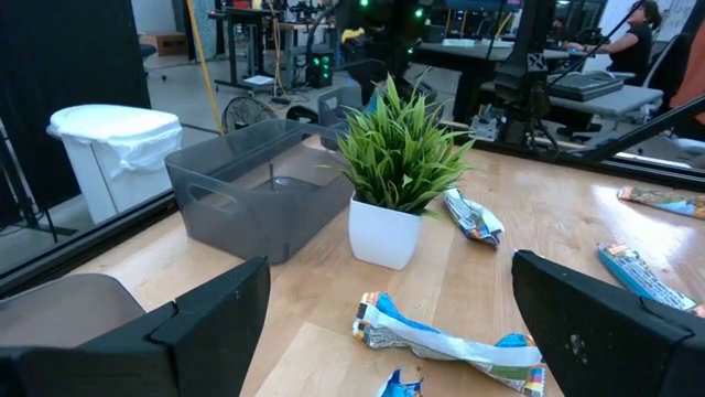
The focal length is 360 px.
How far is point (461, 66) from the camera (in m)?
1.078
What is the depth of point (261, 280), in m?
0.098
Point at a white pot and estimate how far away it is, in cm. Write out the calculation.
Pixel: (384, 231)
Opposite edges: (348, 224), (415, 246)
Size in the image = √((415 − 348)² + (246 − 224)²) = 71 px
Real size ≈ 6.4 cm
Depth = focal length × real size ÷ size in the image = 360 × 6.4 ÷ 71 = 32.5 cm
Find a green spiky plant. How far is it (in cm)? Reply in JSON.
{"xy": [399, 149], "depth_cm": 29.7}
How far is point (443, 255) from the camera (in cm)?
37.3
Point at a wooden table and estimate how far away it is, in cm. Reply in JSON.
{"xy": [529, 238], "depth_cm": 41.9}
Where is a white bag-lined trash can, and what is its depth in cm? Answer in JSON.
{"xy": [110, 149], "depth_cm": 127.0}
